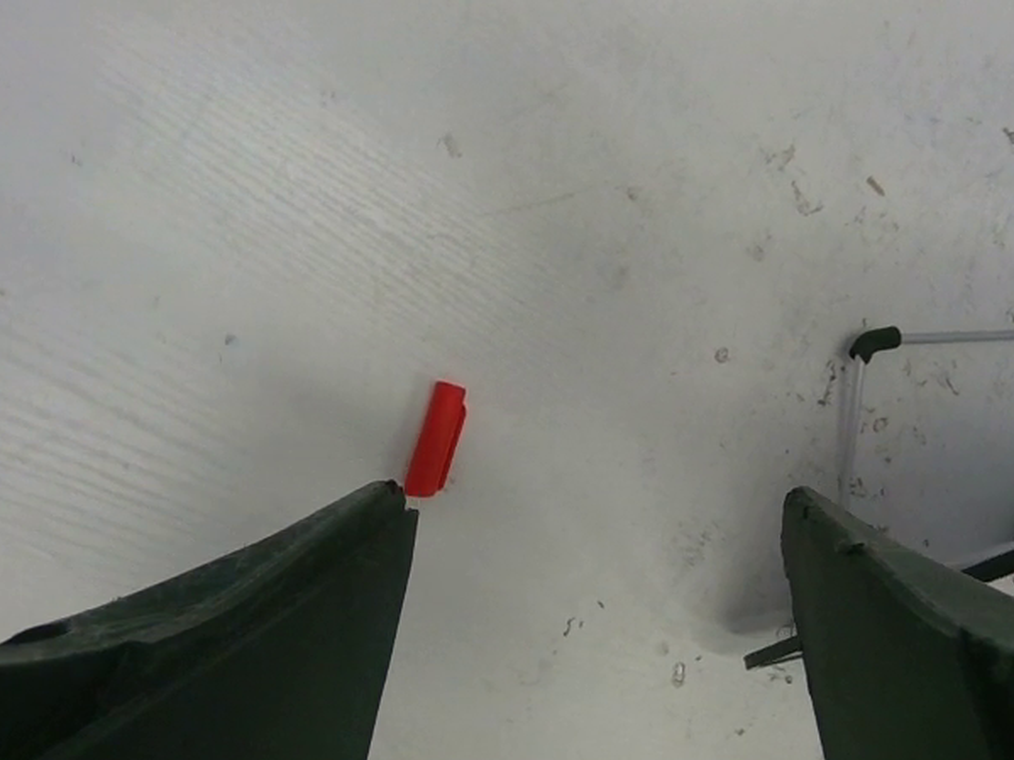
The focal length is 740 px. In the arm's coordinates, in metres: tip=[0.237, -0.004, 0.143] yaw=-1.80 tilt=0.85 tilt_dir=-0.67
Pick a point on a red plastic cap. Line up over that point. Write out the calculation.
Red plastic cap: at (444, 422)
Where the gripper would land: (451, 417)
Error right in the picture ≈ -0.003 m
Error up in the picture ≈ -0.002 m
Picture right, in the arm's axes = (cos(yaw), sin(yaw)) = (cos(-1.80), sin(-1.80)) = (-0.227, -0.974)
Picture up, in the arm's axes = (-sin(yaw), cos(yaw)) = (0.974, -0.227)
Move = error right · picture right + error up · picture up = -0.003 · (-0.227, -0.974) + (-0.002) · (0.974, -0.227) = (-0.001, 0.003) m
New position = tip + move = (0.237, -0.004) + (-0.001, 0.003) = (0.236, -0.001) m
Distance to move = √((-0.001)² + 0.003²) = 0.003 m
Lined up already (within 0.02 m)? 0.003 < 0.02, so yes
